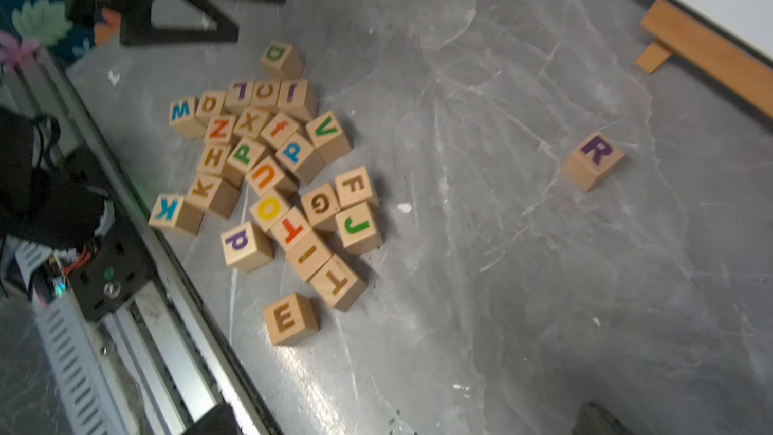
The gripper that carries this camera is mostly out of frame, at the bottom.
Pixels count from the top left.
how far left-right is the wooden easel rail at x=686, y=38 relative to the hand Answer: Should be 22.5 cm to the right.
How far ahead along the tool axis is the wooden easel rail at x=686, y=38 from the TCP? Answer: Looks like 24.3 cm.
